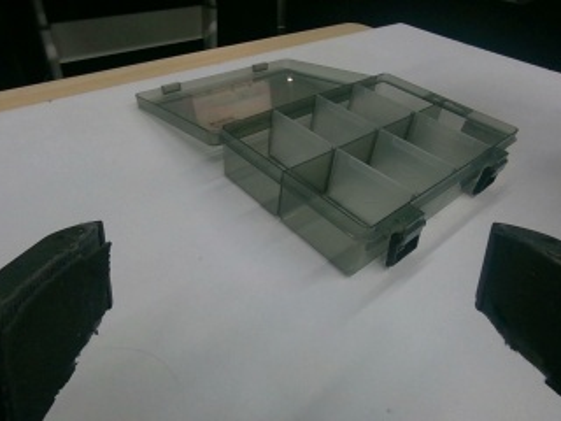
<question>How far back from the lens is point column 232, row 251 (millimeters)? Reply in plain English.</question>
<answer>From where the picture was taken, point column 232, row 251 is about 235 mm away.</answer>
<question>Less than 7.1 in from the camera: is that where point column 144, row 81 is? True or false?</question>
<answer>false</answer>
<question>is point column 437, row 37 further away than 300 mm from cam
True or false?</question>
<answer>true</answer>
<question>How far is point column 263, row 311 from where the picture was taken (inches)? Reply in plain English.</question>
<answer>In this image, the depth of point column 263, row 311 is roughly 8.1 in.</answer>
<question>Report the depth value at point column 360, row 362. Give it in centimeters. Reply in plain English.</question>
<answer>Point column 360, row 362 lies at roughly 19.0 cm from the camera.</answer>
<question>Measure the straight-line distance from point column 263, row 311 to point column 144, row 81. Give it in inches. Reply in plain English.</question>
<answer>A straight line from point column 263, row 311 to point column 144, row 81 would be 12.2 in long.</answer>
